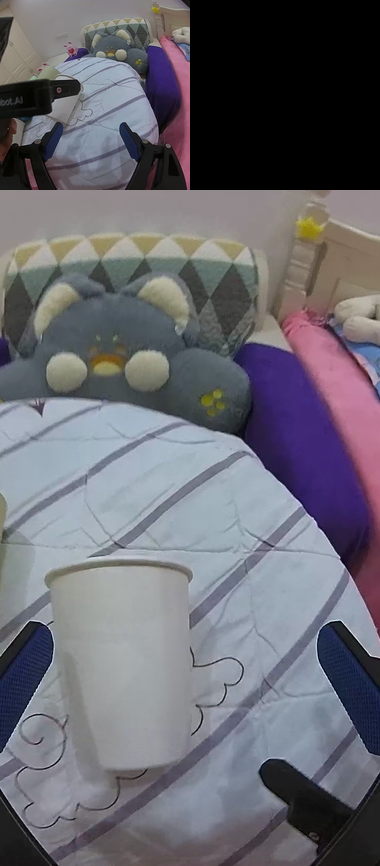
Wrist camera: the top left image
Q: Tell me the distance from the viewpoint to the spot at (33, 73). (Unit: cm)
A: About 158.0 centimeters from the camera.
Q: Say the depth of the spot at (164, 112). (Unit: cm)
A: The depth is 31.6 centimeters.
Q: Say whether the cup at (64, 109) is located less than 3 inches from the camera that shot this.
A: no
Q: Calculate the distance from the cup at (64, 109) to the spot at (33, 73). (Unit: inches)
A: Roughly 78.0 inches in a straight line.
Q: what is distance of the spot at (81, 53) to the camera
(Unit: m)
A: 0.820 meters, roughly.
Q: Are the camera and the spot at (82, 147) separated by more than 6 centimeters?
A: yes
